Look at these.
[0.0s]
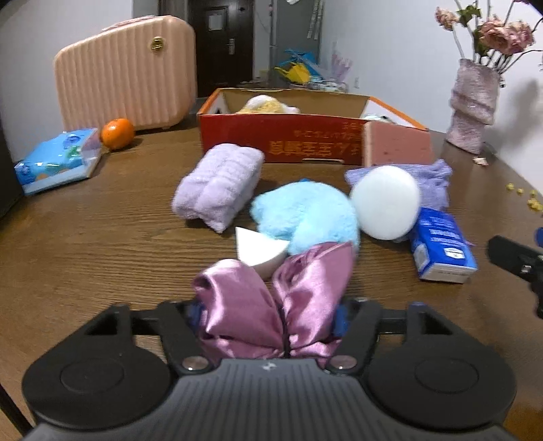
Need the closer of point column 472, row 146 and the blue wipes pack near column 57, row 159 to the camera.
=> the blue wipes pack near column 57, row 159
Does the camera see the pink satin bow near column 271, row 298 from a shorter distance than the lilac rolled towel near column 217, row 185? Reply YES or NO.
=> YES
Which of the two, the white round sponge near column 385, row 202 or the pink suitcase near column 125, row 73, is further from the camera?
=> the pink suitcase
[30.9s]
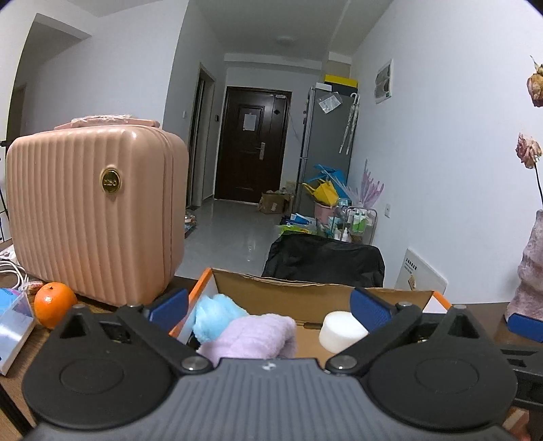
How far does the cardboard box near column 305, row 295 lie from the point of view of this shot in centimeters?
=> 31.4 cm
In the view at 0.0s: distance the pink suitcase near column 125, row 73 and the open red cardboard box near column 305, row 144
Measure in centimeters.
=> 36.2 cm
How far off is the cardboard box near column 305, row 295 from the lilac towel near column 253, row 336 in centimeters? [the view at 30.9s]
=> 16.5 cm
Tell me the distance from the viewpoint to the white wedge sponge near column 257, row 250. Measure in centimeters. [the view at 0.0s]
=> 17.8 cm
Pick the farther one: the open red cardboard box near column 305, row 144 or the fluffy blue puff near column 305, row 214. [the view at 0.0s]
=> the open red cardboard box
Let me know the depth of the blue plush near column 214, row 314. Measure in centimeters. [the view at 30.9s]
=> 22.6 cm
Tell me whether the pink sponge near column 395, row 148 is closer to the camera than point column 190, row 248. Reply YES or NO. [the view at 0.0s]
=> NO
